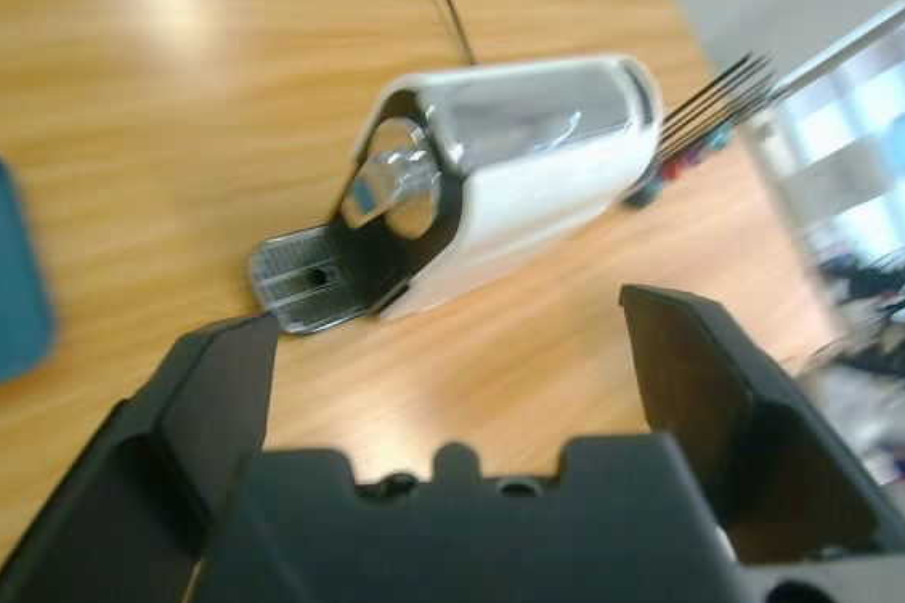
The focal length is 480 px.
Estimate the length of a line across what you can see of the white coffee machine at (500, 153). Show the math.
Actual span ≈ 33.2 cm
Edge pixels: (249, 271), (655, 81)
Span in the image = √((655 − 249)² + (271 − 81)²) = 448 px
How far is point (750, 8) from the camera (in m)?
1.878
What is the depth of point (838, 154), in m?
2.124
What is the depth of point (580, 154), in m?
0.299
